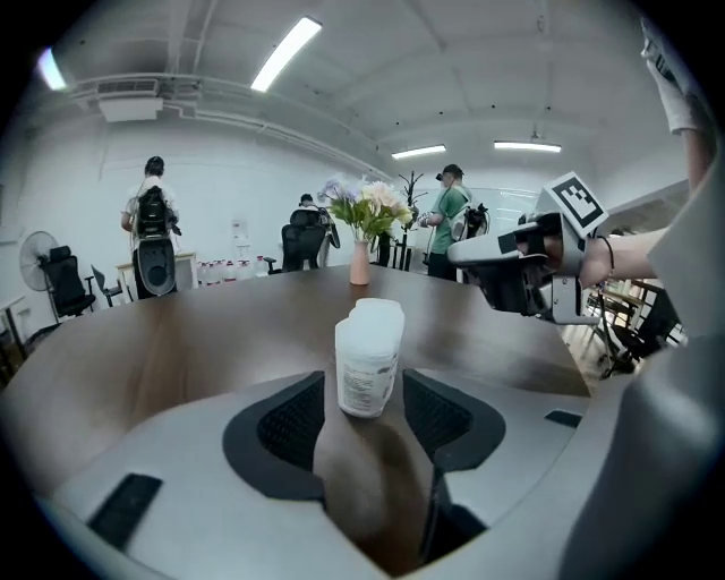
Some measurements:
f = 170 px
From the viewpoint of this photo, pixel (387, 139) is 3.479 m away.
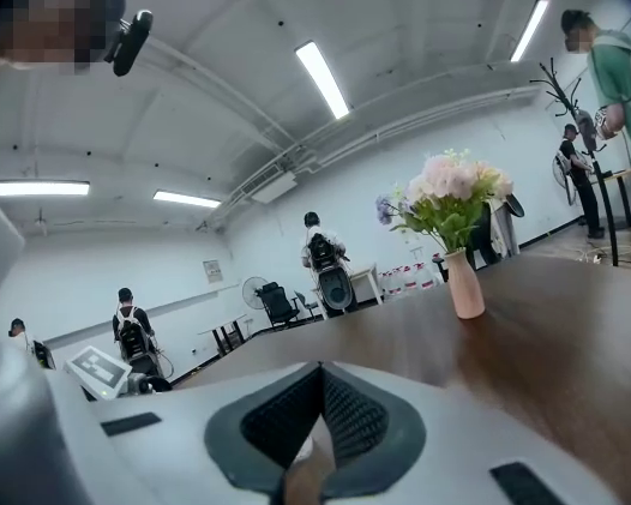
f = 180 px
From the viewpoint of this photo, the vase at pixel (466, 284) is 0.254 m away.
